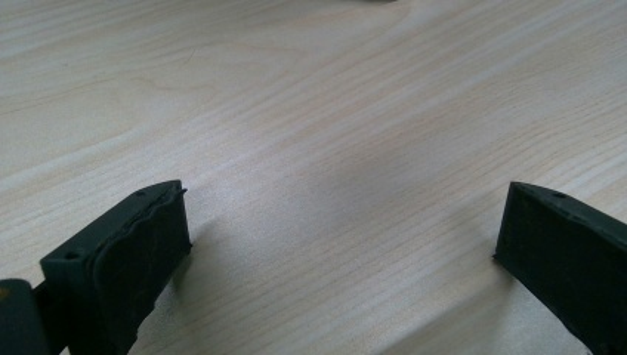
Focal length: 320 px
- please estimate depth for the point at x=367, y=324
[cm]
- I'd estimate 8.9 cm.
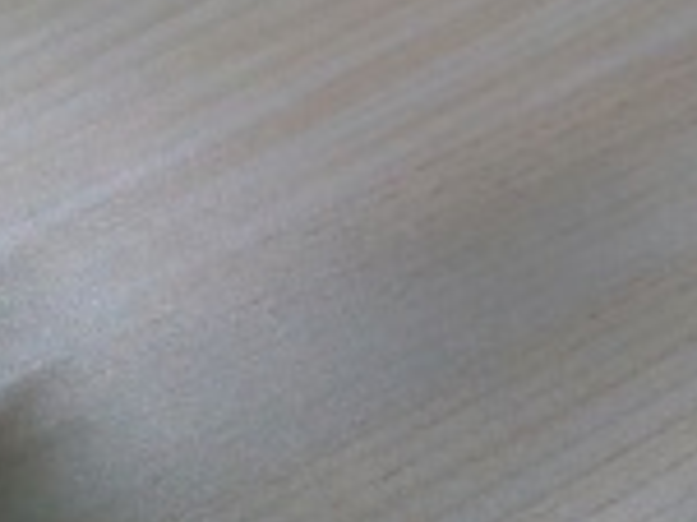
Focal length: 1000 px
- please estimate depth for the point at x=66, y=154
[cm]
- I'd estimate 11.3 cm.
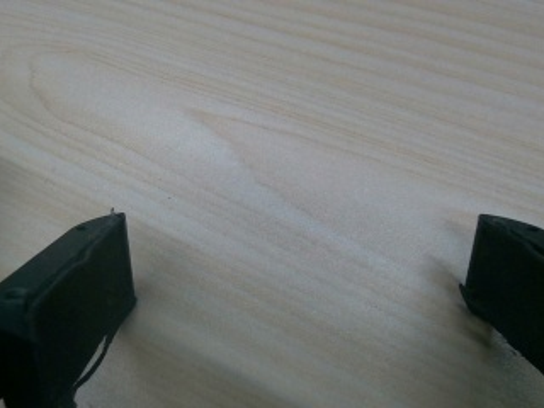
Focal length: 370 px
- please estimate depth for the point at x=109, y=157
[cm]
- I'd estimate 11.8 cm.
